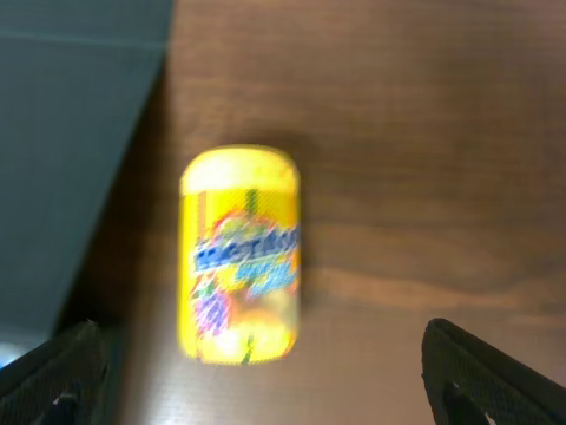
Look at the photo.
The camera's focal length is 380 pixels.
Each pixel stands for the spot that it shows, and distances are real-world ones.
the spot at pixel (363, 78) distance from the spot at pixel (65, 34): 18.7 cm
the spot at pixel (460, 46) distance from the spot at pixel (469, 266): 13.4 cm
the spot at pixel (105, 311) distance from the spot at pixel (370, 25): 23.5 cm
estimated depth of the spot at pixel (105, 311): 21.1 cm
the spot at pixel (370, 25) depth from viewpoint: 24.2 cm
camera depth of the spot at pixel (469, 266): 22.4 cm
